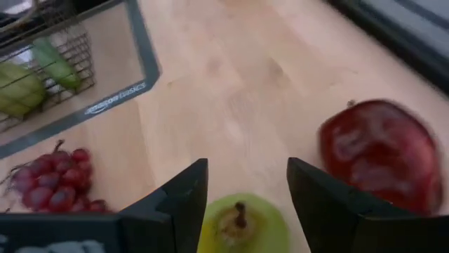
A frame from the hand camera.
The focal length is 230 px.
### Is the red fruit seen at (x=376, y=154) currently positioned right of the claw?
yes

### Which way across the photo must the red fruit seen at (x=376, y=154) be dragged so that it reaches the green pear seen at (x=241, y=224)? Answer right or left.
left

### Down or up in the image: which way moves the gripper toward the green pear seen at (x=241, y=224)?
down

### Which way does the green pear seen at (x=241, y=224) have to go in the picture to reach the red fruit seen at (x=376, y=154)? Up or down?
up

